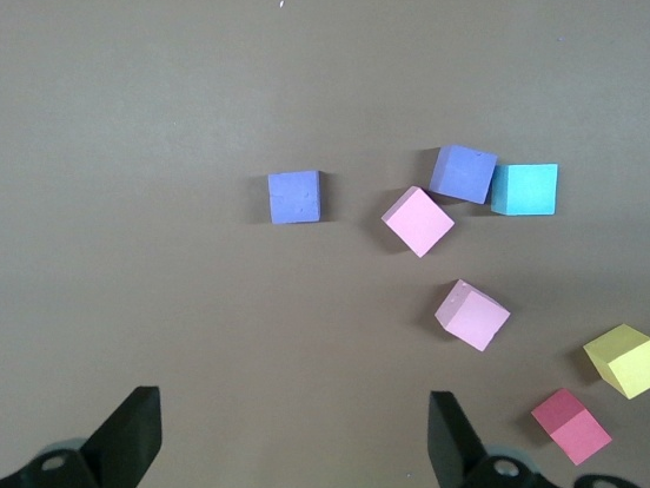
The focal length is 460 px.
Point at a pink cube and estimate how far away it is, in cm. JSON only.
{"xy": [570, 424], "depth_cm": 59.9}
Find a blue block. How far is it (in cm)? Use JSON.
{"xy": [463, 172], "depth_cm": 55.1}
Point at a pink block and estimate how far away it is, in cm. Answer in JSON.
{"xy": [416, 218], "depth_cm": 55.9}
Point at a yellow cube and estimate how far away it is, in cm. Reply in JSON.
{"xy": [624, 355], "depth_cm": 58.2}
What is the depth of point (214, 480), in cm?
69.3
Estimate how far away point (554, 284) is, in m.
0.63
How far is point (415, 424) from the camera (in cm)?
66.9
